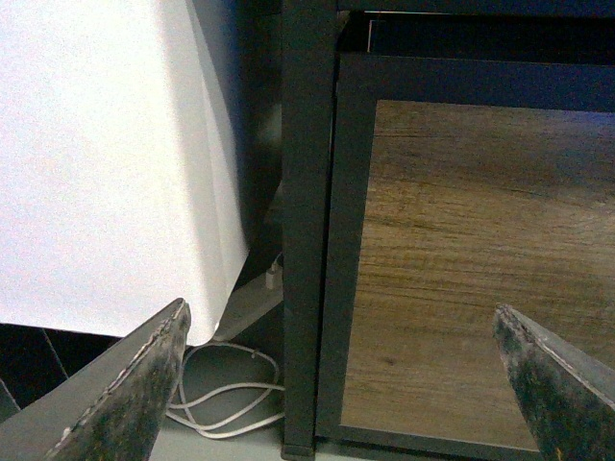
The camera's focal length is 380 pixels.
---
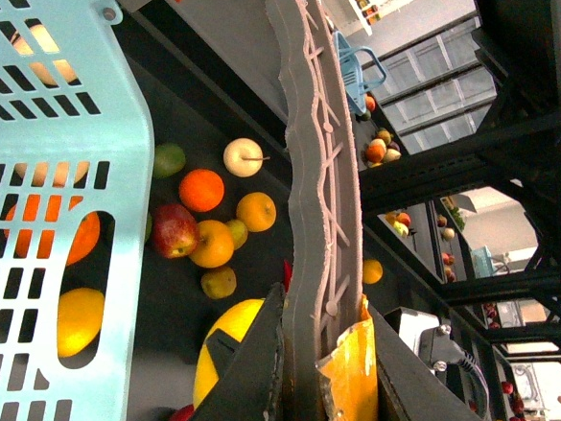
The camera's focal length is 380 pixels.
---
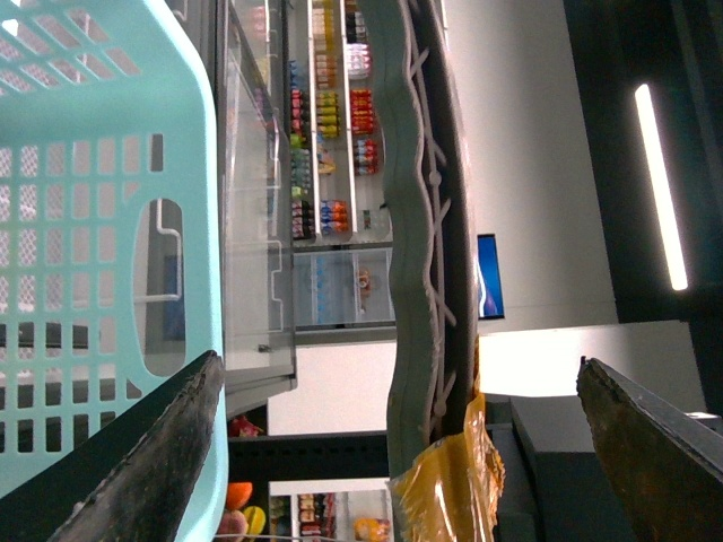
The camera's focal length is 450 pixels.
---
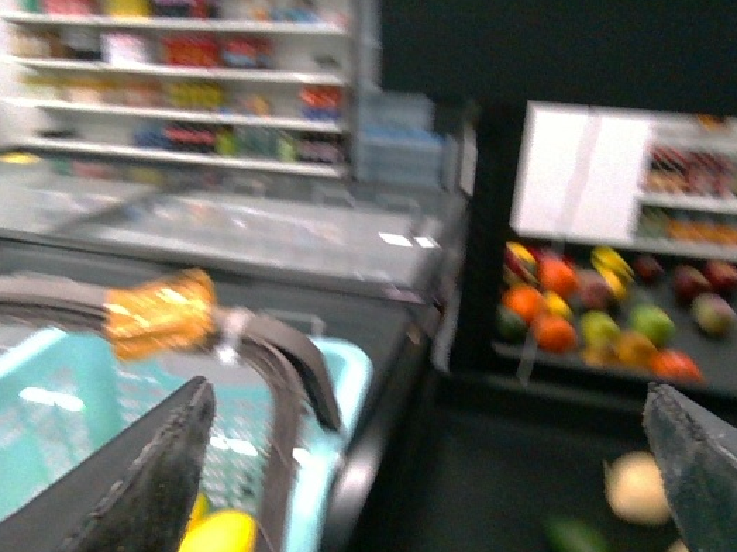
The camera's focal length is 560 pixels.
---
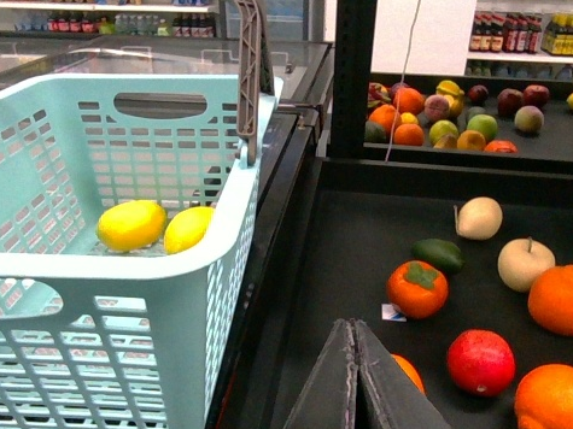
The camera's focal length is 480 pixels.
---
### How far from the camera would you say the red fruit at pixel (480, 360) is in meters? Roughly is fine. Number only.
0.54

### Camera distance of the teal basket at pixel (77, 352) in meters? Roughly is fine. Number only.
0.27

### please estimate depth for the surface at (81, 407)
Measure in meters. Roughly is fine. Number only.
0.31

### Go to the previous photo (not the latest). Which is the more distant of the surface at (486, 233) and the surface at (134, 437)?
surface at (486, 233)

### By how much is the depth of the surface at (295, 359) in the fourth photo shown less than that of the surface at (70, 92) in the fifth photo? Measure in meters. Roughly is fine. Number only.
0.31

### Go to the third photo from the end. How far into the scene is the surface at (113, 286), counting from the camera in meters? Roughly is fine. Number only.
0.28

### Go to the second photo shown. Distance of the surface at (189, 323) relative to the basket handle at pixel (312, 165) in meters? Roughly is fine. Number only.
0.59

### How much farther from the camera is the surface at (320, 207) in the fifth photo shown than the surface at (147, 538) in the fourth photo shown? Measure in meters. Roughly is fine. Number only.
0.91

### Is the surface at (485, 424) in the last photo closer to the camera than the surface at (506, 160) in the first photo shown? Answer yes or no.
no

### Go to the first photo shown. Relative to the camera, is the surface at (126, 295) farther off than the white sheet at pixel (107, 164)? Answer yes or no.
yes

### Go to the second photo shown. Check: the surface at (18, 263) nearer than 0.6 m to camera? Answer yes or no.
yes

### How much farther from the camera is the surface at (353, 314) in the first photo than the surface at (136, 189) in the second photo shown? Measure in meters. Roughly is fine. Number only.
0.13

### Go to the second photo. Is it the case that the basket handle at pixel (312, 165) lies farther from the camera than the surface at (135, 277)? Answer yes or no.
no

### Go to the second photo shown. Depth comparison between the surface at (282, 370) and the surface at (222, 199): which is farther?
surface at (222, 199)

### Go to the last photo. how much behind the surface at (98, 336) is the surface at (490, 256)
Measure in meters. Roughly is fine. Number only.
0.55

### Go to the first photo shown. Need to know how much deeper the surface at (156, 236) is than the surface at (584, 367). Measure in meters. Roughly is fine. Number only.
0.19

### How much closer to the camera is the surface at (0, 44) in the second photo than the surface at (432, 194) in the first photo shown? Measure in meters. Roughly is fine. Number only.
0.10

